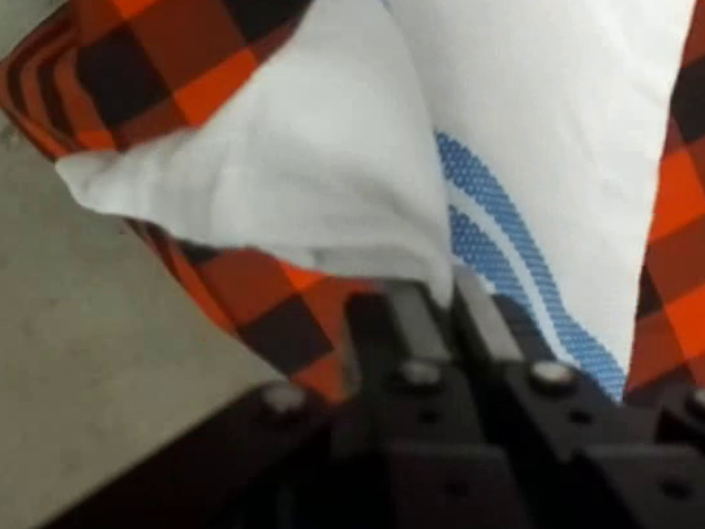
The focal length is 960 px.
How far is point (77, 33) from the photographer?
0.408 metres

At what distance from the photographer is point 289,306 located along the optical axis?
48.1cm

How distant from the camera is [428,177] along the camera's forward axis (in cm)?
16.7

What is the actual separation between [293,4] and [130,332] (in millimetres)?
926

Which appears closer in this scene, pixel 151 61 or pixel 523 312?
pixel 523 312

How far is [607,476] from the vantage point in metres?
0.105

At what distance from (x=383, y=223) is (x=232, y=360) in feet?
3.880

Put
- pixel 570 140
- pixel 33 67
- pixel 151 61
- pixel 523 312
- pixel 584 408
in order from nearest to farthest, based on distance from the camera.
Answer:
pixel 584 408 < pixel 523 312 < pixel 570 140 < pixel 151 61 < pixel 33 67

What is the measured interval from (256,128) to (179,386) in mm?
1199

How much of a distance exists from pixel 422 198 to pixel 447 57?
3.3 centimetres

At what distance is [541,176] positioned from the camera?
7.40 inches

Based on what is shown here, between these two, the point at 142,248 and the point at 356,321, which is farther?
the point at 142,248

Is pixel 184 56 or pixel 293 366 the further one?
pixel 293 366

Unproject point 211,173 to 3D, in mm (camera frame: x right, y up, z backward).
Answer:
(-24, 16, -163)

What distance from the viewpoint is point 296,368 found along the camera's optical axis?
1.626 ft

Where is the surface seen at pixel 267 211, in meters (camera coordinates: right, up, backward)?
(-0.015, 0.009, -0.165)

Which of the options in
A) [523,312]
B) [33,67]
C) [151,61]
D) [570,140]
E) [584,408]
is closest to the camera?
[584,408]

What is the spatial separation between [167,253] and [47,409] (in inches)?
35.47

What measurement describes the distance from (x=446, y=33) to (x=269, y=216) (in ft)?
0.169

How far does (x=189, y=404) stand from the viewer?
134.2 cm

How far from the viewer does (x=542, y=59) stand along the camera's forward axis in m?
0.191

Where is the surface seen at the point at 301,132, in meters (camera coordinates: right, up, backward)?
(-0.009, 0.023, -0.166)

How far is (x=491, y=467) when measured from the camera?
10.5 centimetres
